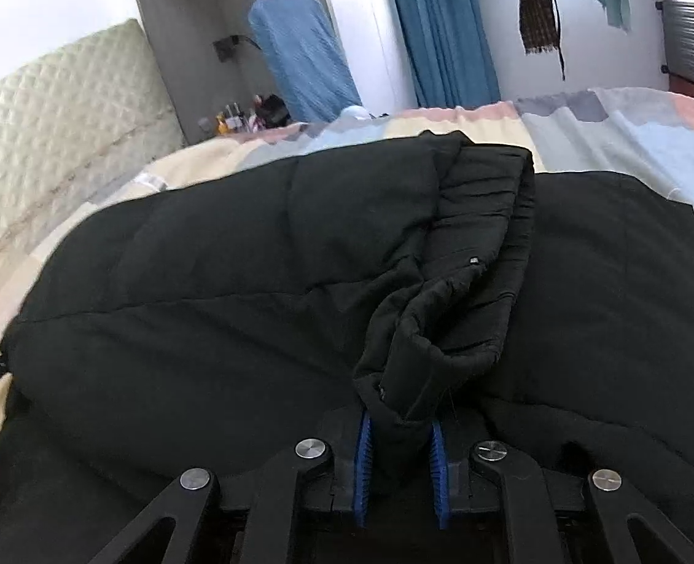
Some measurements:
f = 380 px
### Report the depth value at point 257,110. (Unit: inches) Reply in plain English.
It's 45.0 inches away.

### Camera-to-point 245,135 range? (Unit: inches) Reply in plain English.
Its depth is about 33.4 inches.

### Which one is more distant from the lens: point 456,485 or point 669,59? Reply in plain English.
Point 669,59 is farther.

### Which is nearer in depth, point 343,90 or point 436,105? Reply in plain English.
The closer one is point 343,90.

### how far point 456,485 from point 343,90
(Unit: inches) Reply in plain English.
They're about 45.2 inches apart.

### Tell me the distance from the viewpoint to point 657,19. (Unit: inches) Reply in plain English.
Point 657,19 sits about 40.1 inches away.

